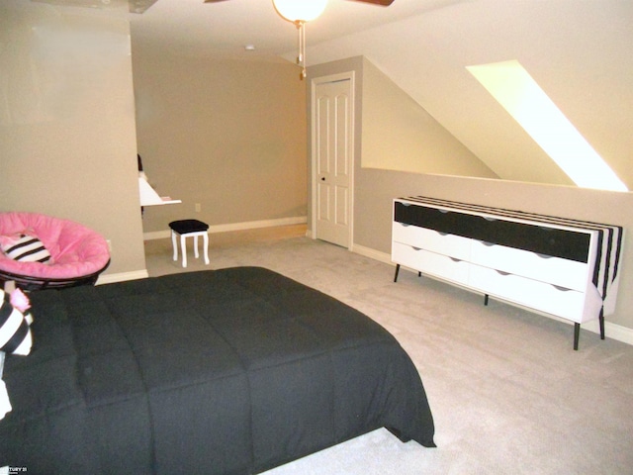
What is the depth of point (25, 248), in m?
3.549
